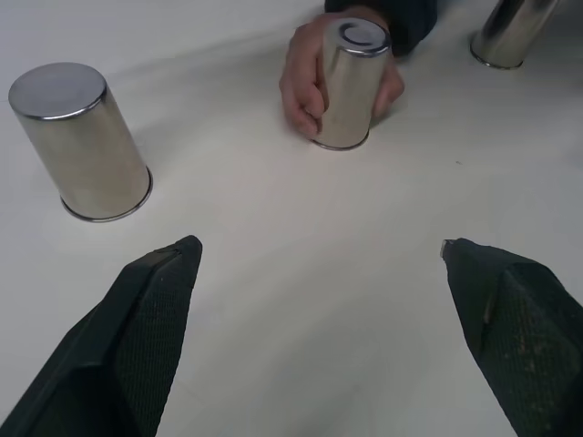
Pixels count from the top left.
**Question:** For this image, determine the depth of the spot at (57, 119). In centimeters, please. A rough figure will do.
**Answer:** 19 centimeters

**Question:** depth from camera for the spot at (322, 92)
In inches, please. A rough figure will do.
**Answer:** 11 inches

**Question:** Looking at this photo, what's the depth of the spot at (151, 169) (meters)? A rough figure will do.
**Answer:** 0.27 meters

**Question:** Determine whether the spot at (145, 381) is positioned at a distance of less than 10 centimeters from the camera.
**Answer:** Yes

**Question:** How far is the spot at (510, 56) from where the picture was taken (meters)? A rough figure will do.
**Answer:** 0.38 meters

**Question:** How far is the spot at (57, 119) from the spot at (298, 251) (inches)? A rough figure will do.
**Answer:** 6 inches

